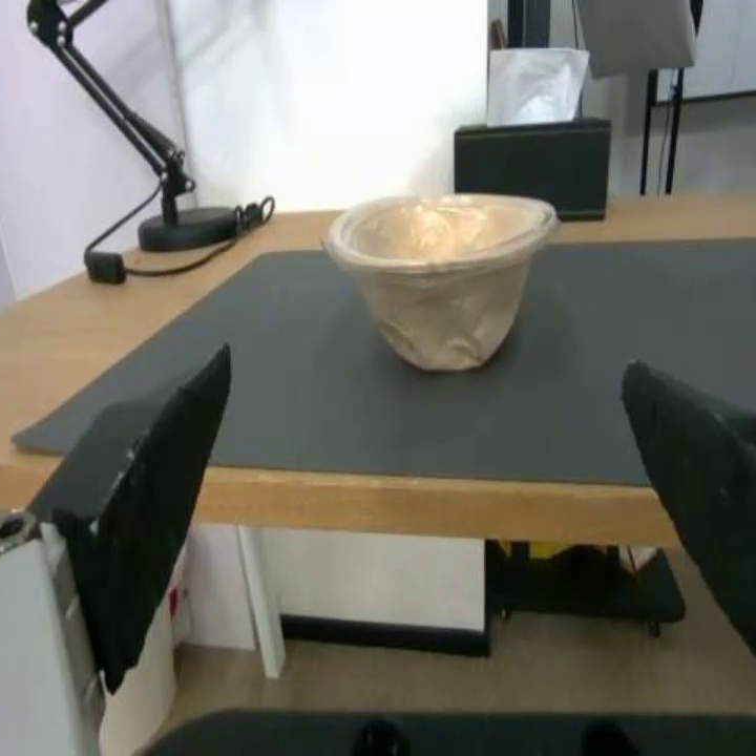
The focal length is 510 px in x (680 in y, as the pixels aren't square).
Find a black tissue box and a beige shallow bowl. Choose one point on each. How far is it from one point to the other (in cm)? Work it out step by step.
Black tissue box: pixel (555, 164), depth ≈ 65.7 cm
Beige shallow bowl: pixel (440, 266), depth ≈ 26.0 cm
Gap across the image ≈ 25.3 cm
Depth gap = 65.7 - 26.0 = 39.7 cm
Total distance = sqrt(gap across the image^2 + depth gap^2) = sqrt(25.3^2 + 39.7^2) = 47.1 cm
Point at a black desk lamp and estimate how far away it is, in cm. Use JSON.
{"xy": [177, 229], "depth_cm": 70.6}
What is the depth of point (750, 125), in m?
2.56
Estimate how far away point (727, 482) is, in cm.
8.9
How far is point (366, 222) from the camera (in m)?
0.38
